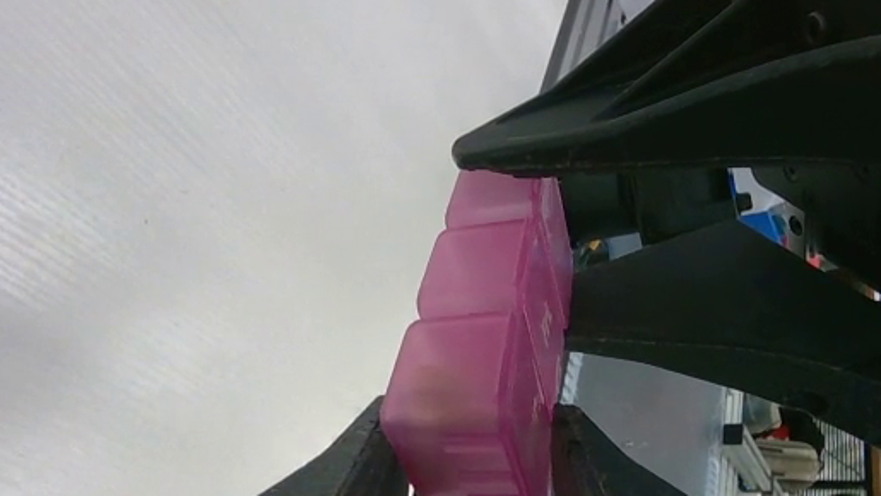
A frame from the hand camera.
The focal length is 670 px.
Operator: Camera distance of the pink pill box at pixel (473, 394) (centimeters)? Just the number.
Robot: 11.2
